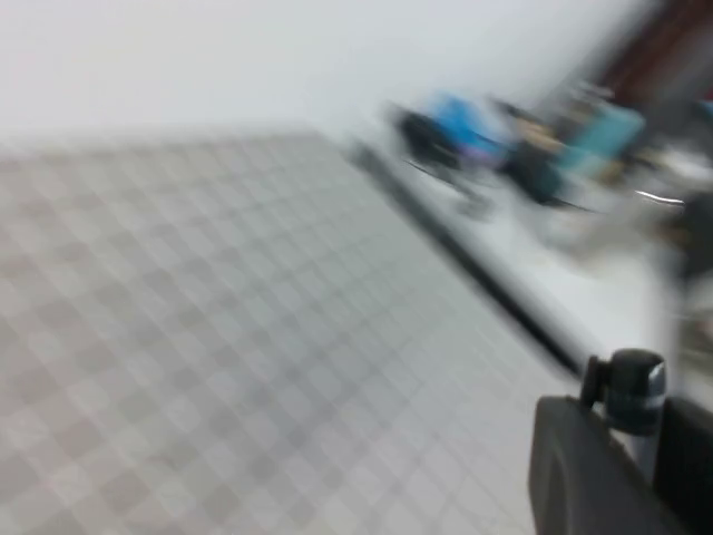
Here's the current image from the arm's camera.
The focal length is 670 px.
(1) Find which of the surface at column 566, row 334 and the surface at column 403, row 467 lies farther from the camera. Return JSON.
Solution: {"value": "surface at column 566, row 334"}
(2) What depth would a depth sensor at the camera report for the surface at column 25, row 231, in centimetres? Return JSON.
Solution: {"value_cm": 43.3}
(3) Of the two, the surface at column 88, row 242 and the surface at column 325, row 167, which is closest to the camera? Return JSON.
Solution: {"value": "surface at column 88, row 242"}
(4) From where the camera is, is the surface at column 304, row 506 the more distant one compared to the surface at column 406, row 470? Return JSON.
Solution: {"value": false}
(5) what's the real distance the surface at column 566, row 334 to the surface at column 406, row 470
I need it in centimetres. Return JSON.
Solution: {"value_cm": 40.6}
